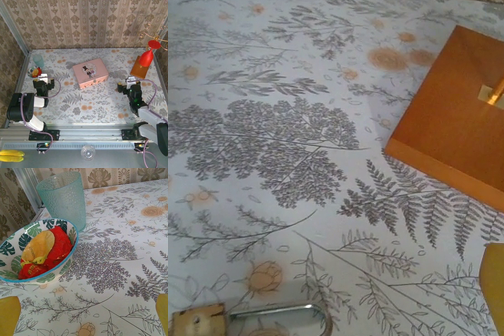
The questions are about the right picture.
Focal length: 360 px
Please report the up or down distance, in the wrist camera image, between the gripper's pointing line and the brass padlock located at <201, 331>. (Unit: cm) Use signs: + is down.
+8.7
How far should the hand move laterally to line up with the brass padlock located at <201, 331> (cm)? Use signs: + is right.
-4.8
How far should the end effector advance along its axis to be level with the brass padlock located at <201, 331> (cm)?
4.3
